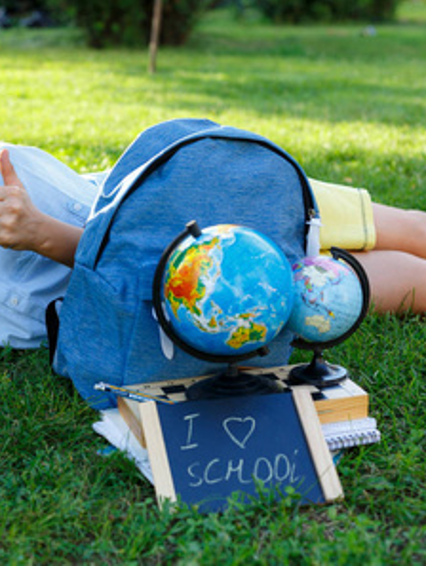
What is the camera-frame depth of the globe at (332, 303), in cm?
201.6
